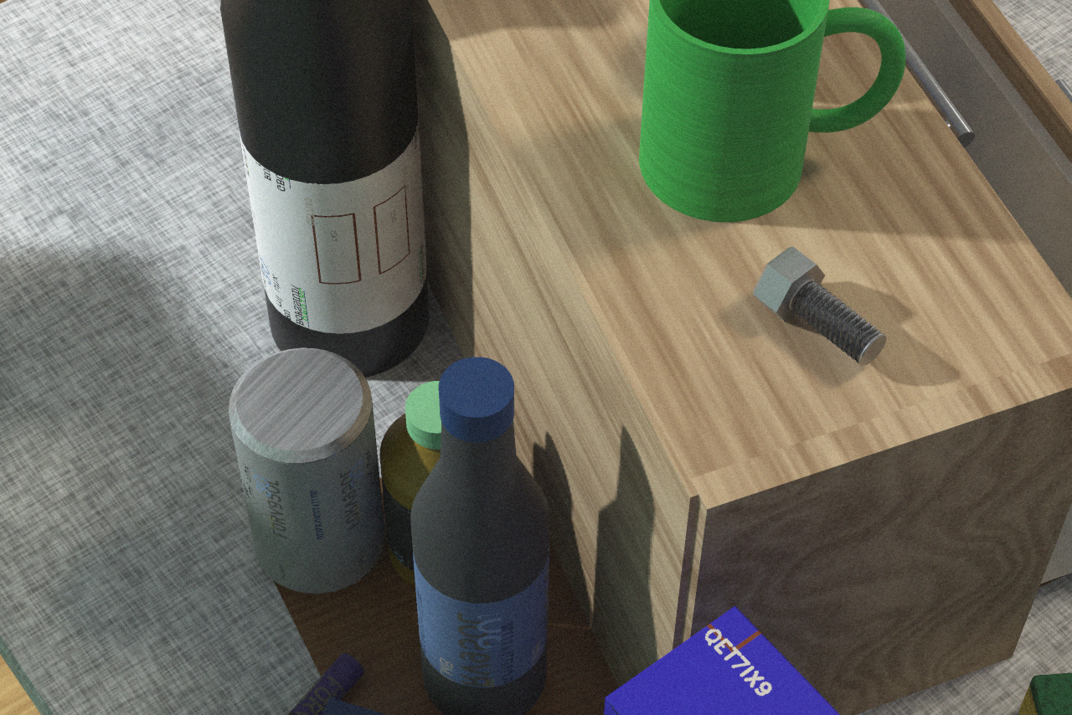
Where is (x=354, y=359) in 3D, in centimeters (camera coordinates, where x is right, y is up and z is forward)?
(-9.6, -0.1, 108.1)

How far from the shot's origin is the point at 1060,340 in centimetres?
81.9

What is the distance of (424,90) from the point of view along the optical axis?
39.48 inches

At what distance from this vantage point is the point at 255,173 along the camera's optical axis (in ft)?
3.252

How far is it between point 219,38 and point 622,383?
0.538 m

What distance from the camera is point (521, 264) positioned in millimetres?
918

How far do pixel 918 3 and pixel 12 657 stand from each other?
615mm

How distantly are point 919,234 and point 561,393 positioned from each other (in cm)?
17.7

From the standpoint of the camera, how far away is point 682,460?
78.2 centimetres

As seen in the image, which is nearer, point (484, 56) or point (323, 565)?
point (484, 56)

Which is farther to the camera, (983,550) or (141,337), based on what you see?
(141,337)

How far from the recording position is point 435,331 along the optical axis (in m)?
1.115

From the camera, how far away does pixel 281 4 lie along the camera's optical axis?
2.954 feet

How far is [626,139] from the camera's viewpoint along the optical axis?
2.907ft

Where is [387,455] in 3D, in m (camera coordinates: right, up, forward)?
(-0.070, -0.046, 0.957)

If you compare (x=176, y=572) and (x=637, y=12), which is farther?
(x=176, y=572)

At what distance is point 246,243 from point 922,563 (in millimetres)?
459

